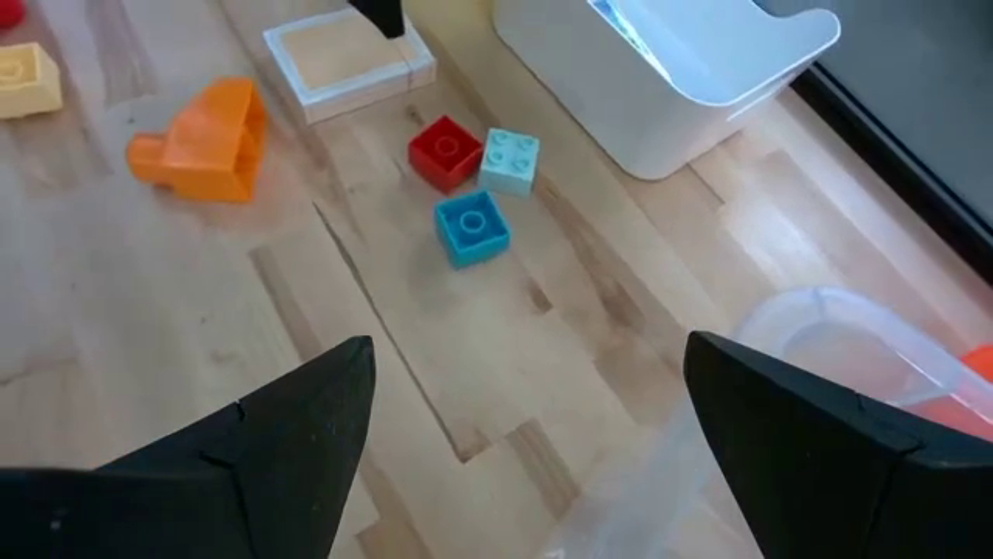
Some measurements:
Which side of the small yellow brick at <28, 70> needs a block so the blue brick at <474, 230> can't slide sideways into it, right or left, from the camera's view? -> right
From the camera's view, a person staring at the small yellow brick at <28, 70> hears 'look at the blue brick at <474, 230>'. Which way do they turn, left or right? -> right
If y counts upward from the bottom of the image, does max(y of the small yellow brick at <28, 70>, y of the blue brick at <474, 230>) equal the y of the small yellow brick at <28, 70>? -> yes
